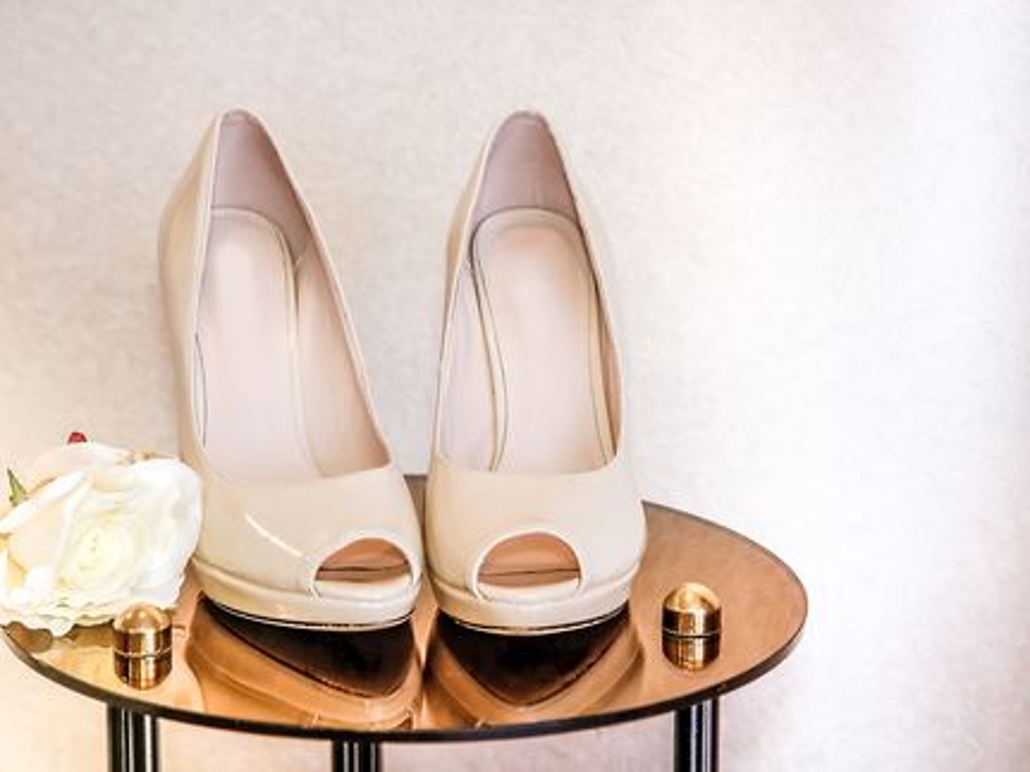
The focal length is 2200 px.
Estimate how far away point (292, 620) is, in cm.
83.9
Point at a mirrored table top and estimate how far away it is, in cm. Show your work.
Location: (450, 660)
Edge pixels: (34, 668), (801, 625)
Apparent span = √((801 - 34)² + (668 - 625)²) = 768 px
Real span ≈ 28.4 cm
Distance = focal length × real span / apparent span = 2200 × 28.4 / 768 = 81.4 cm
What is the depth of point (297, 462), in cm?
96.4
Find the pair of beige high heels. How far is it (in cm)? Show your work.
Location: (328, 440)
Edge pixels: (170, 206), (624, 598)
Apparent span = √((624 - 170)² + (598 - 206)²) = 600 px
Real span ≈ 26.2 cm
Distance = focal length × real span / apparent span = 2200 × 26.2 / 600 = 96.1 cm
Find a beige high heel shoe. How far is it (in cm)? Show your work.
Location: (526, 405)
Edge pixels: (522, 113), (536, 629)
Apparent span = √((536 - 522)² + (629 - 113)²) = 516 px
Real span ≈ 22.6 cm
Distance = focal length × real span / apparent span = 2200 × 22.6 / 516 = 96.4 cm
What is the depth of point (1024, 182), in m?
1.060
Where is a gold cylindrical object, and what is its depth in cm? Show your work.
Location: (691, 627)
Edge pixels: (689, 668), (694, 584)
Apparent span = √((694 - 689)² + (668 - 584)²) = 84 px
Real span ≈ 3.1 cm
Distance = focal length × real span / apparent span = 2200 × 3.1 / 84 = 81.2 cm
